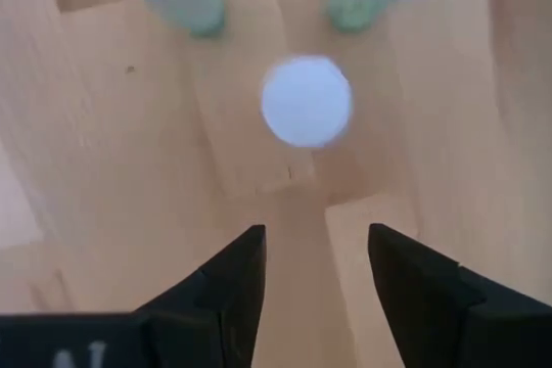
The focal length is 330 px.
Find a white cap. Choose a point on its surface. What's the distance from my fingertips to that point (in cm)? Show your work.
Where the fingertips would meet: at (322, 241), depth ≈ 10.9 cm
White cap: at (306, 93), depth ≈ 9.3 cm
Ahead = object depth - fingertip depth = 9.3 - 10.9 = -1.6 cm
Right of the fingertips ≈ -0.6 cm
Down from the fingertips ≈ -4.4 cm
Total distance = √(ahead² + right² + down²) = √((-1.6)² + (-0.6)² + (-4.4)²) = 4.7 cm
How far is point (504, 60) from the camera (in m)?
0.15
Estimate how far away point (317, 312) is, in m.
0.18
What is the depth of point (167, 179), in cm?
16.0
